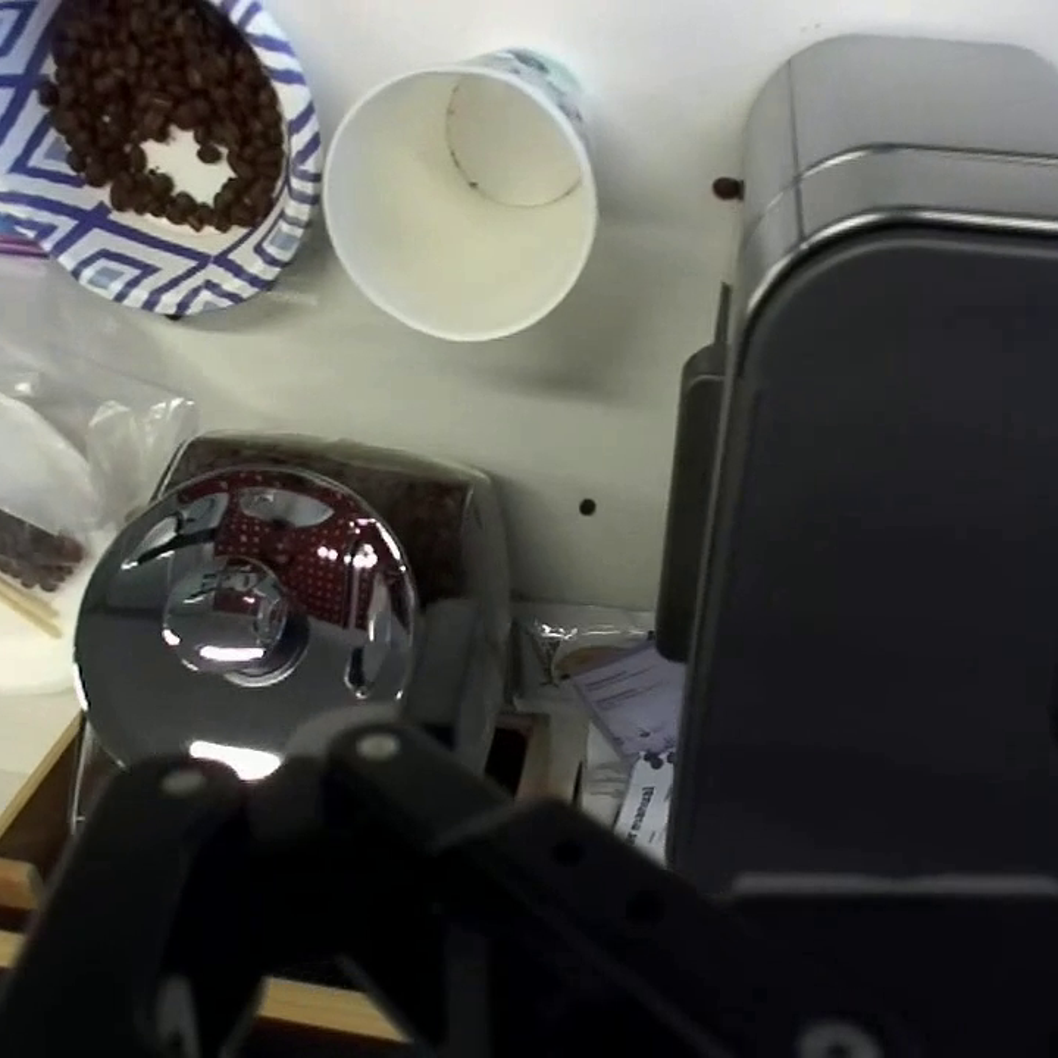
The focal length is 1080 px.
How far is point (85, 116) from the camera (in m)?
0.451
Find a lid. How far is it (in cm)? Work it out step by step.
Pixel: (252, 592)
Opposite edges: (78, 618), (417, 604)
Size in the image = √((417 − 78)² + (618 − 604)²) = 339 px
True size ≈ 12.4 cm
Distance from the camera = focal length × true size ÷ size in the image = 1080 × 12.4 ÷ 339 = 39.5 cm
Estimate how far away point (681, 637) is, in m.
0.337
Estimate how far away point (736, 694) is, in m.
0.294
